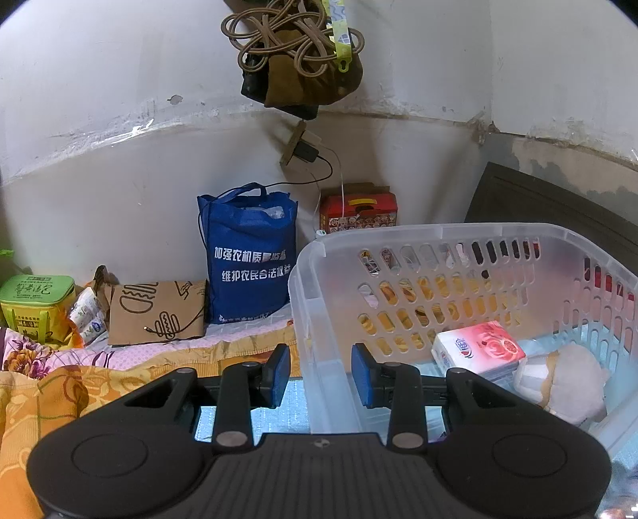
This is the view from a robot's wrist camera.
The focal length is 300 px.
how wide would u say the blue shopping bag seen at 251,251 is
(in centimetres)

24.3 centimetres.

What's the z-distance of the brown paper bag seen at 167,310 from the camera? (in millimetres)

784 millimetres.

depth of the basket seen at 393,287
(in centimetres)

22.4 centimetres.

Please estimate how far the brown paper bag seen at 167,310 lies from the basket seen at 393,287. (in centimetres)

75.4 centimetres.

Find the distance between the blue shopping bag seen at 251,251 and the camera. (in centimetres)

74.9 centimetres.

